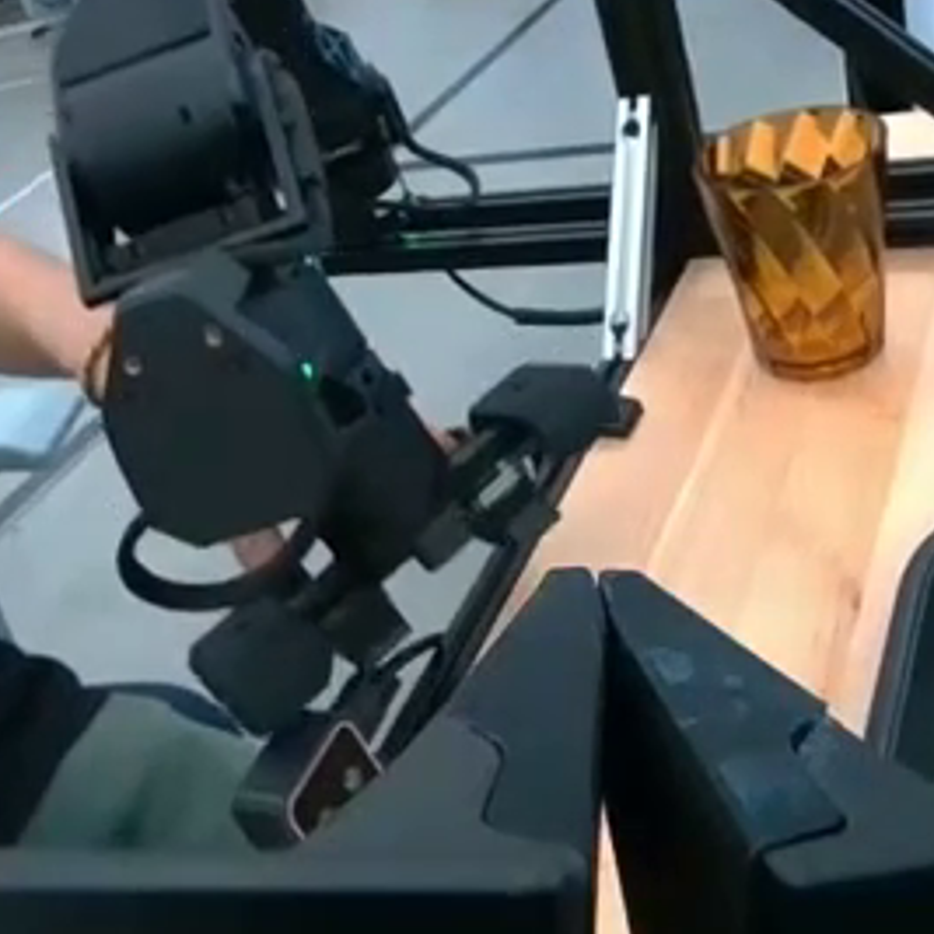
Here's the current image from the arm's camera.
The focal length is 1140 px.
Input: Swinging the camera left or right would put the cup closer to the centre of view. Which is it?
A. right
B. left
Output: A.
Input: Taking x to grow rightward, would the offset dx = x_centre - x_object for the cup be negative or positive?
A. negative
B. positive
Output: A.
